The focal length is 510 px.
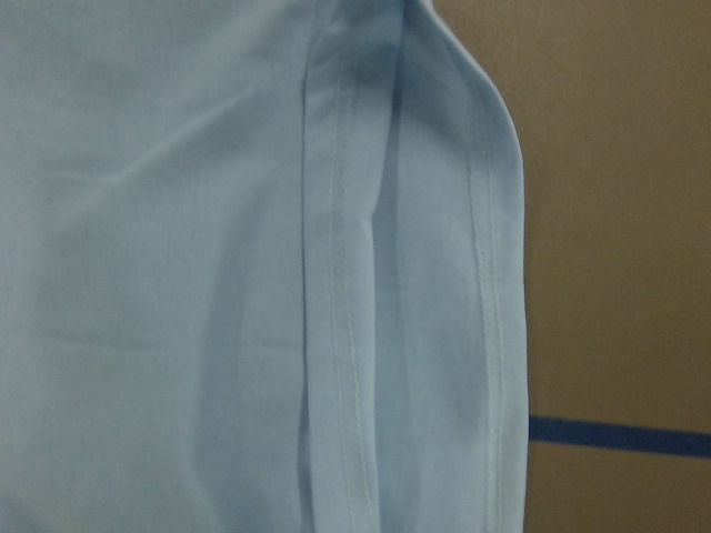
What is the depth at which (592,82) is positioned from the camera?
0.674 ft

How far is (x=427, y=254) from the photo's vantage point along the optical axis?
0.647 ft

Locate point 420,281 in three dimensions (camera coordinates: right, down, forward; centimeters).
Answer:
(2.4, 0.6, 19.7)

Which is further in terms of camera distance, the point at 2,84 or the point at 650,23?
the point at 650,23

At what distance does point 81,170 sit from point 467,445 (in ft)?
0.575

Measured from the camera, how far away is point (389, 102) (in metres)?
0.197

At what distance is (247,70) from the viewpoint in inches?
7.58

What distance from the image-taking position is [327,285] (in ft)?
0.633

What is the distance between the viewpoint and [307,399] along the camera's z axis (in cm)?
19.2

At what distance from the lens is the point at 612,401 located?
20.3 cm

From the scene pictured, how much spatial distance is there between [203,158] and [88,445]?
0.111 m

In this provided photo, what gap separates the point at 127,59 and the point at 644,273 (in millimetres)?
216

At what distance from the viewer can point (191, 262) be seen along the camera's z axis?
0.620 ft

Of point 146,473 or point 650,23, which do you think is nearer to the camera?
point 146,473

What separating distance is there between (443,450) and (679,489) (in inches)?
3.91

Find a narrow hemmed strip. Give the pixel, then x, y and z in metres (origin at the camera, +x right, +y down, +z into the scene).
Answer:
(421, 277), at (0.025, 0.005, 0.197)

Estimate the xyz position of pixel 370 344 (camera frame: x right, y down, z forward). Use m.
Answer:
(0.005, 0.030, 0.194)
